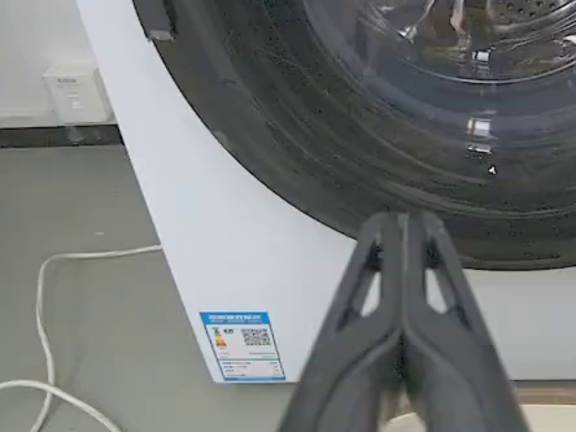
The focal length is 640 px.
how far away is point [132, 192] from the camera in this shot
The depth is 110.8 centimetres.
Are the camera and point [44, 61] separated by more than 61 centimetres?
yep
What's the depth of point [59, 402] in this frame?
Somewhere near 78.8 centimetres.
